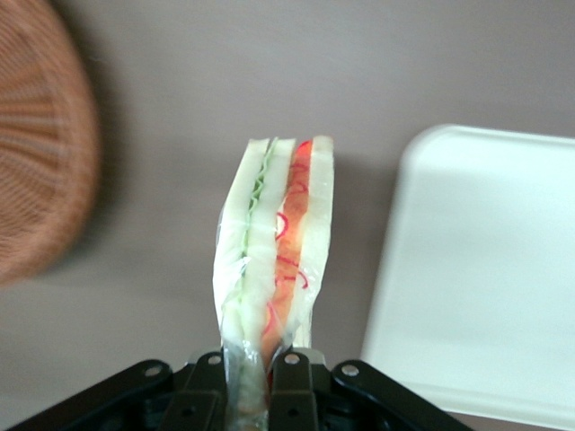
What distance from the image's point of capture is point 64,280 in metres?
0.351

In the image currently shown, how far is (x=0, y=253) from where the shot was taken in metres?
0.311

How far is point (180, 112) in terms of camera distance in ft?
0.943

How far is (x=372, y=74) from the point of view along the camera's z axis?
26.4cm

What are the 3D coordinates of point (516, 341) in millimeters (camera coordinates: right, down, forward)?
(208, 112, 319)

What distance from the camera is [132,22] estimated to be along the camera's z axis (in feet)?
0.883

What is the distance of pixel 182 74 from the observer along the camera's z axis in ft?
0.911

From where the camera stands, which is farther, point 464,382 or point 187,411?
point 464,382

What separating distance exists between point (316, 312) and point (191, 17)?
272mm

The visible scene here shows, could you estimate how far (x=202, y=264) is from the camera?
32.9 centimetres

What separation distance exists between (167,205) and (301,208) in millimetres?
201

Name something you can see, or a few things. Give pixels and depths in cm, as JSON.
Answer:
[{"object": "sandwich", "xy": [274, 260], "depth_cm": 13.7}]

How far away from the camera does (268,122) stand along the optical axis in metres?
0.283

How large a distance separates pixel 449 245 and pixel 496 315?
0.083 metres

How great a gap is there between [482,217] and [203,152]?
0.785 ft

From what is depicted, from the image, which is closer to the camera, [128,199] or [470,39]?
[470,39]

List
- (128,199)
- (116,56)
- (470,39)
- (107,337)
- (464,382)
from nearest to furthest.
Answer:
(470,39) → (116,56) → (128,199) → (464,382) → (107,337)

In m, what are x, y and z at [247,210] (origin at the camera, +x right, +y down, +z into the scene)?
(-0.018, -0.004, 0.148)
